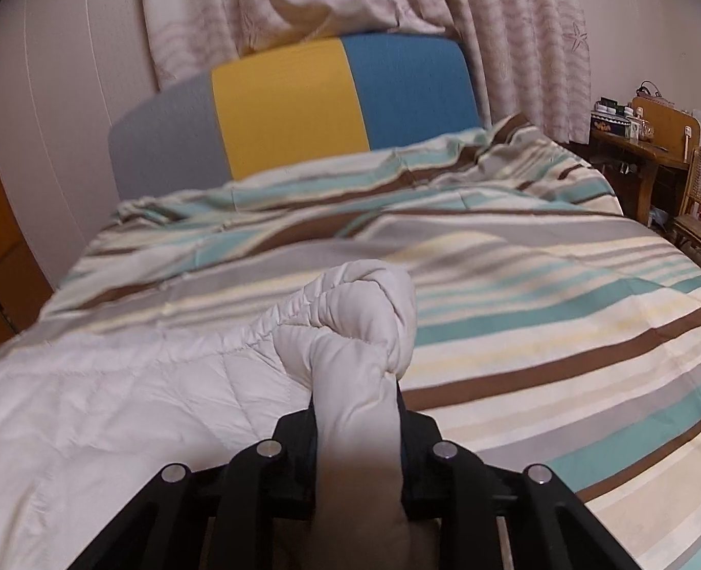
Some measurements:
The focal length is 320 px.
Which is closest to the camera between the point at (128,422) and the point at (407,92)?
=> point at (128,422)
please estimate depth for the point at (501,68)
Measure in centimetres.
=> 78.8
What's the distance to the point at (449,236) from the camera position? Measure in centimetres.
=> 26.9
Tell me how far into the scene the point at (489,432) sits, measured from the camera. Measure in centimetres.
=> 14.8
